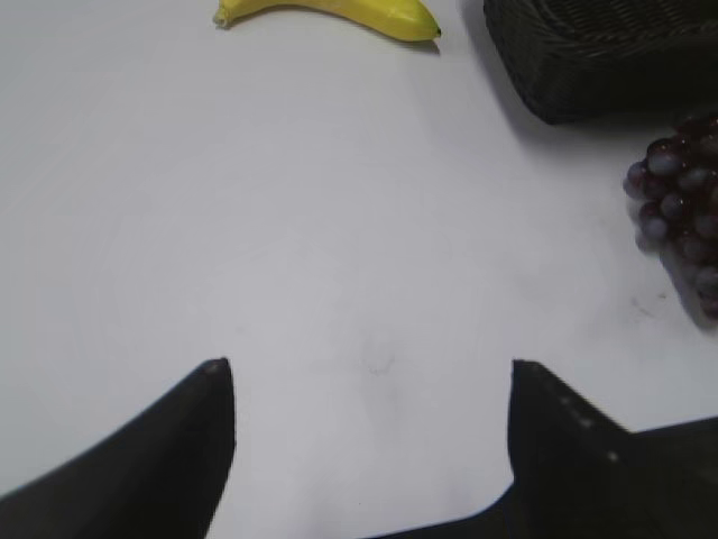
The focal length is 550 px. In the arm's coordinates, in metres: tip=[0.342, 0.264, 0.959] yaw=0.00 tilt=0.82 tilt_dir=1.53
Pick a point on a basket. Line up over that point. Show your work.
Basket: at (596, 67)
Going straight down, the gripper lands at: (349, 483)
Error right in the image: about 0.153 m
Error up in the image: about 0.245 m
Image right, in the arm's axes = (cos(yaw), sin(yaw)) = (cos(0.00), sin(0.00)) = (1.000, 0.000)
Image up, in the arm's axes = (-sin(yaw), cos(yaw)) = (0.000, 1.000)
Move = error right * image right + error up * image up = 0.153 * (1.000, 0.000) + 0.245 * (0.000, 1.000) = (0.153, 0.245) m
New position = tip + move = (0.342, 0.264) + (0.153, 0.245) = (0.495, 0.509) m
Distance to move = sqrt(0.153^2 + 0.245^2) = 0.289 m
Already lined up (within 0.02 m)? 0.289 >= 0.02, so no
